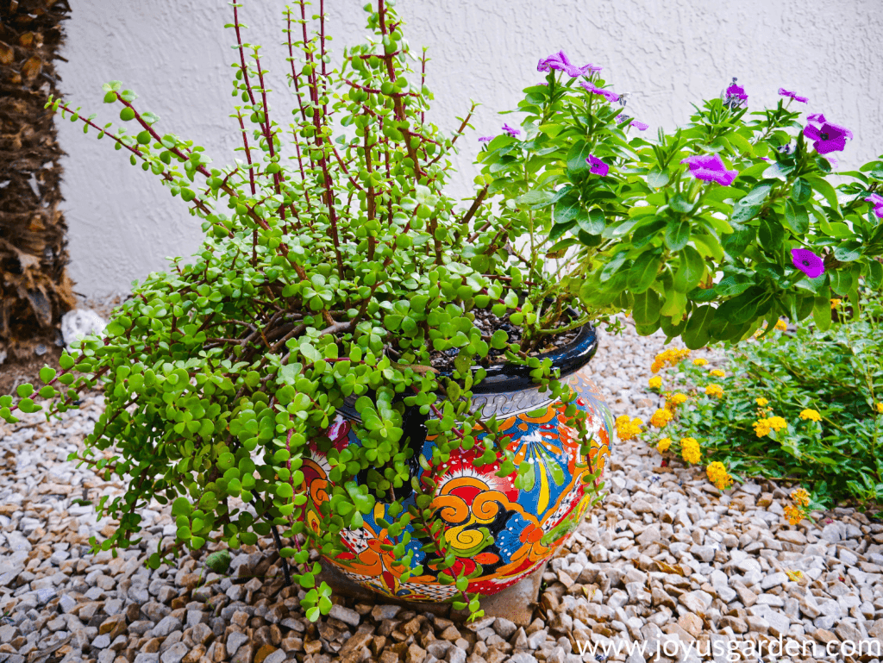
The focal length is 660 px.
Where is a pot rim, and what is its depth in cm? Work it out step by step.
Location: (519, 372)
Edges: (342, 414), (597, 348)
Apparent span = sqrt((597 - 342)**2 + (414 - 348)**2) = 263 px
Actual span ~ 33.6 cm
Distance from the camera = focal length * actual span / apparent span = 660 * 33.6 / 263 = 84.3 cm
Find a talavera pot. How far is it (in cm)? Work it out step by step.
Location: (488, 490)
Edges: (356, 580), (602, 403)
Apparent span = sqrt((602 - 356)**2 + (580 - 403)**2) = 303 px
Actual span ~ 40.5 cm
Distance from the camera = focal length * actual span / apparent span = 660 * 40.5 / 303 = 88.2 cm
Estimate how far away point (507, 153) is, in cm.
83.2
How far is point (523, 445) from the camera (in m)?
0.878
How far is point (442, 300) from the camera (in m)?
0.758
